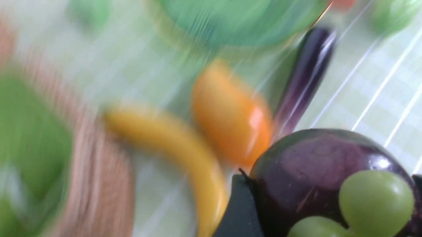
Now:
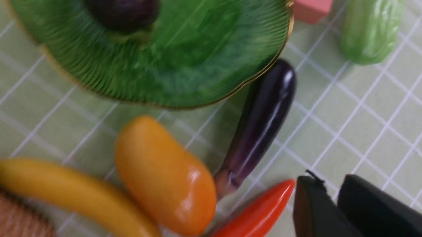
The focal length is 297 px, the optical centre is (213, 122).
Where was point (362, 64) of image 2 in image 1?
[389, 23]
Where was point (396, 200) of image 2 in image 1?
on the gripper
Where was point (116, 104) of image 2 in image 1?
[197, 66]
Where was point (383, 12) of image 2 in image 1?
out of view
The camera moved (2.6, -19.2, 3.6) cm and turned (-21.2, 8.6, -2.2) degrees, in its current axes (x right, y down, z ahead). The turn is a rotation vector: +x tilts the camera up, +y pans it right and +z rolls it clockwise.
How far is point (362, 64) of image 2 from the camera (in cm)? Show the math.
Match in image 1: (389, 23)
Lens distortion: small
Without the rotation = (389, 23) rotated by (21.2, -8.6, 2.2) degrees = (369, -100)
Shift in y = -100 − 64 = -164 px
Pixels from centre = -100 − 122 = -222 px
Depth = (focal length × move down − pixels from centre × move ahead) ÷ shift = (297 × (-19.2) − (-222) × 3.6) ÷ (-164) = (-5702.4 − (-799.2)) ÷ (-164) = -4903.2 ÷ (-164) = 29.9 cm
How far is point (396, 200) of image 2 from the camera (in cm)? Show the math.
Match in image 1: it moves with the camera, so can't triangulate
Estimated depth ≈ 9.1 cm
